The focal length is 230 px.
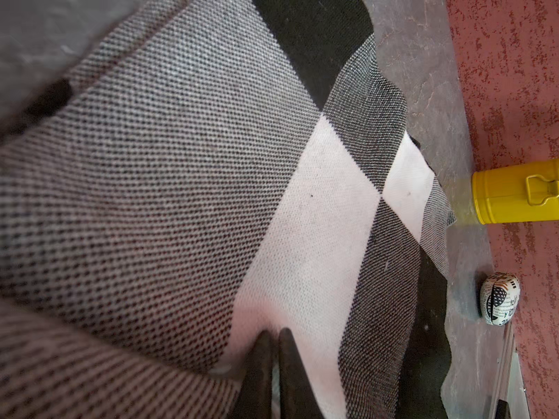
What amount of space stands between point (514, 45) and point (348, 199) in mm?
546

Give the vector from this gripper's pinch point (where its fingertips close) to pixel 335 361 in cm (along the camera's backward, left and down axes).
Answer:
(-3.6, -3.2, 2.9)

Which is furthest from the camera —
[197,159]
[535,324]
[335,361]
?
[535,324]

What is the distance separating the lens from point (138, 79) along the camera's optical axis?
79 millimetres

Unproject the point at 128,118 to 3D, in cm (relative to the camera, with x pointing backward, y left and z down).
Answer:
(-7.6, 4.9, -2.8)

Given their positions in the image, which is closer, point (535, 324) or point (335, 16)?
point (335, 16)

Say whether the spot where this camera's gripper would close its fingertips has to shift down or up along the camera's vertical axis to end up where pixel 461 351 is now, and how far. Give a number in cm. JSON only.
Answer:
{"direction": "down", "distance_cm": 11.3}

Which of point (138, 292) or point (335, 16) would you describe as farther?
point (335, 16)

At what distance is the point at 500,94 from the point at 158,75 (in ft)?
2.03

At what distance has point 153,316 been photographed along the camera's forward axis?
0.08 metres

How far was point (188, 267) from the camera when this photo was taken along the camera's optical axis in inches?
3.40

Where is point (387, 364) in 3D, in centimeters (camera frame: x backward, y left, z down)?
(-16.4, -7.4, 10.0)

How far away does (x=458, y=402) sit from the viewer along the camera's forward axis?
0.27m

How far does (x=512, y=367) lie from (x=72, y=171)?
72.8 cm

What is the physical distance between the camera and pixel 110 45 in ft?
0.25

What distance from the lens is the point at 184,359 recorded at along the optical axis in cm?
8.2

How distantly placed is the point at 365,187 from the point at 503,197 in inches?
14.81

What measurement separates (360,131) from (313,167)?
2.31 inches

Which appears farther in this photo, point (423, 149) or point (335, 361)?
point (423, 149)

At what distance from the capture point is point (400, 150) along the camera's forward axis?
8.25 inches

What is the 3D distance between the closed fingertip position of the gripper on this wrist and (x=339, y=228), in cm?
6.9

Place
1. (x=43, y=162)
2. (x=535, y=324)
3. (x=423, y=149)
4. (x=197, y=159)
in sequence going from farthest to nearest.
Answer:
(x=535, y=324), (x=423, y=149), (x=197, y=159), (x=43, y=162)

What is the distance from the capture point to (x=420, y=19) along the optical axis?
0.32 m

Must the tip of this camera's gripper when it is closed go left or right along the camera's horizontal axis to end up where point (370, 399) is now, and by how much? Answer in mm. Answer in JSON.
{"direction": "right", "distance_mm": 27}

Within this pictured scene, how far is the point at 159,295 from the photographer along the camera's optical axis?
8.0 centimetres

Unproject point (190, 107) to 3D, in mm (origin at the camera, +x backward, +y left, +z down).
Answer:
(-87, 33, -36)

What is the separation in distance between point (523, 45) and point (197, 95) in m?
0.62
